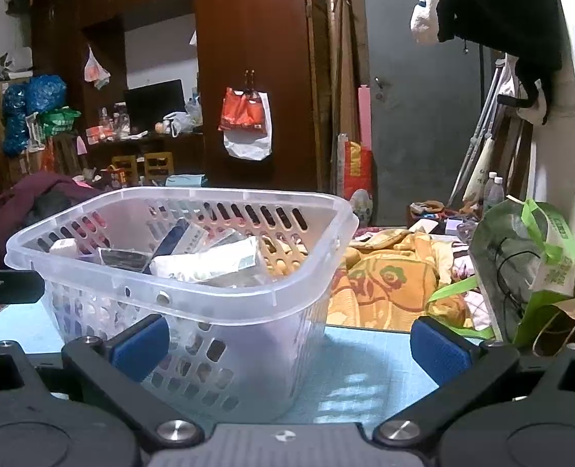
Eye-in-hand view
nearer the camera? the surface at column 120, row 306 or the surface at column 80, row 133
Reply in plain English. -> The closer one is the surface at column 120, row 306.
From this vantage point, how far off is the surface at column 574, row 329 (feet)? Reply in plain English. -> It's about 1.7 feet away.
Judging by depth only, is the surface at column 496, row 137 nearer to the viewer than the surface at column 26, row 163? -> yep
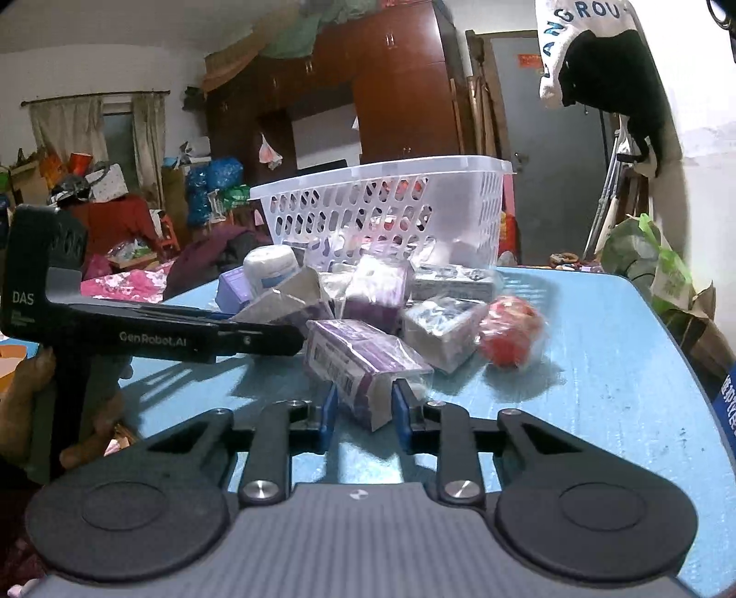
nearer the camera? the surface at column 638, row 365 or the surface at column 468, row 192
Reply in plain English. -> The closer one is the surface at column 638, row 365.
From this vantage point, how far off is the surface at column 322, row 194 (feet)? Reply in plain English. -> It's about 1.0 feet away.
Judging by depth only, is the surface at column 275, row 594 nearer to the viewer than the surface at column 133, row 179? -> yep
